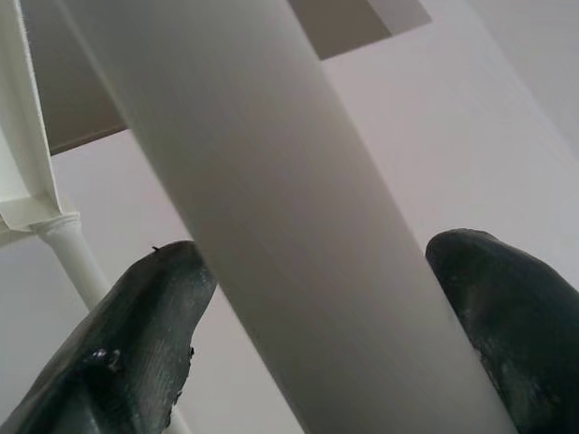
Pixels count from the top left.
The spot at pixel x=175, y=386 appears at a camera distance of 73 mm.
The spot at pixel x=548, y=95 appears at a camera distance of 799 mm.
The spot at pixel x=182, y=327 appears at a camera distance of 77 mm.
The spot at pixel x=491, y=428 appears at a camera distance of 62 mm.
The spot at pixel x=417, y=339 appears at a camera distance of 62 mm.
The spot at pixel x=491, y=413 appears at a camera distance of 64 mm.
